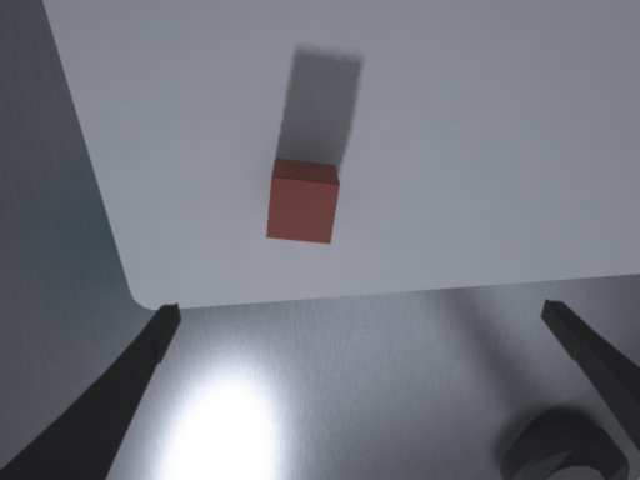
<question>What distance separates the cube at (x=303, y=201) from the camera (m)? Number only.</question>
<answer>0.203</answer>
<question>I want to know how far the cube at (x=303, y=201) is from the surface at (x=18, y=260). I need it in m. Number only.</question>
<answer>0.172</answer>
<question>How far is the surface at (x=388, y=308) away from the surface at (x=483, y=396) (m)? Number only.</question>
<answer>0.108</answer>
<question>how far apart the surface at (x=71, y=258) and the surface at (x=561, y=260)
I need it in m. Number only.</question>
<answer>0.288</answer>
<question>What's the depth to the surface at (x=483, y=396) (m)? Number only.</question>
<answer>0.308</answer>
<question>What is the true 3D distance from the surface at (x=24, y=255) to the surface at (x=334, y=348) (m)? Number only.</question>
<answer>0.192</answer>
